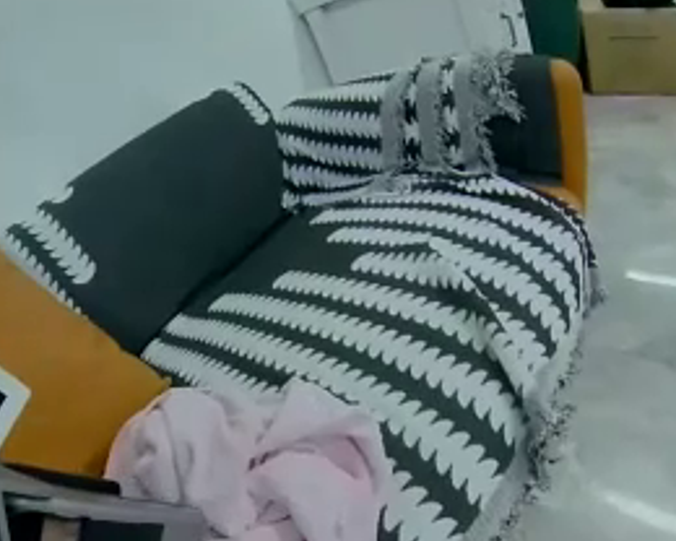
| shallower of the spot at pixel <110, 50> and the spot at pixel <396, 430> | the spot at pixel <396, 430> |
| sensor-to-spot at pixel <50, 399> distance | 0.331m |
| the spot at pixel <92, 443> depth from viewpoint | 0.346m |
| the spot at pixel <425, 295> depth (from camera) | 0.472m |
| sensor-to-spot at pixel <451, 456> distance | 0.309m |
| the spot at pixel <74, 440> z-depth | 0.331m |
